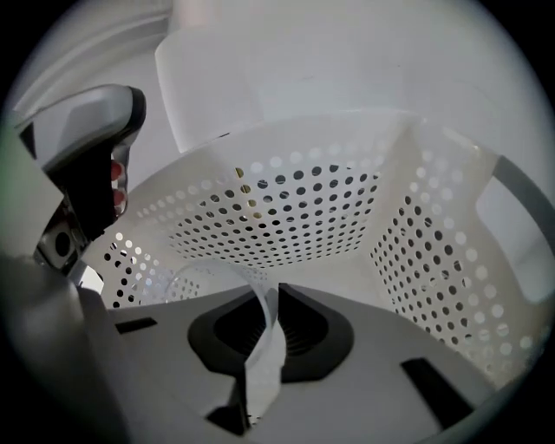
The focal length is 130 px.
| the surface at (332, 306) depth | 6.6 centimeters |
| distance between the surface at (353, 303) and the surface at (332, 306) | 1.3 centimeters |
| the surface at (205, 309) distance to camera | 6.2 centimeters |
| the surface at (353, 303) z distance from camera | 6.5 centimeters |
